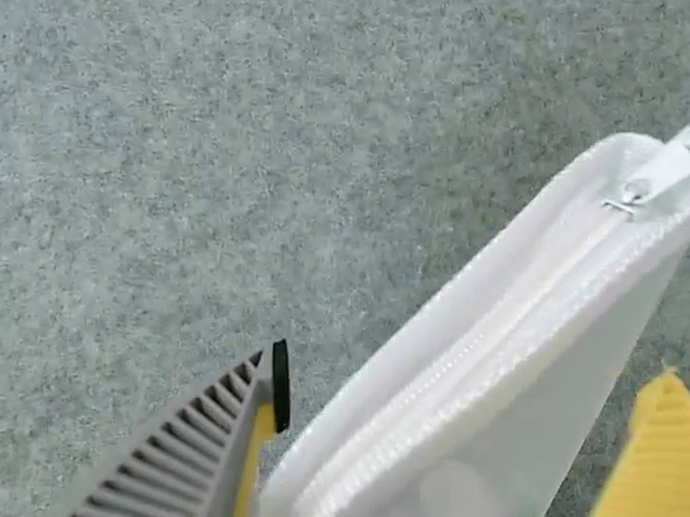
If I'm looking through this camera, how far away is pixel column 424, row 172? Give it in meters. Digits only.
0.317

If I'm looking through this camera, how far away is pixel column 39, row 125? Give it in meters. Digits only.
0.311

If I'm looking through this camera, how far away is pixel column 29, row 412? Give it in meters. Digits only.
0.278

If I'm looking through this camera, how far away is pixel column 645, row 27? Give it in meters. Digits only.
0.345

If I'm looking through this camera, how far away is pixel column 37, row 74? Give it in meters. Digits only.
0.317

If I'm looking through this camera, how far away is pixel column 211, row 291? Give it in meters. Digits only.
0.296

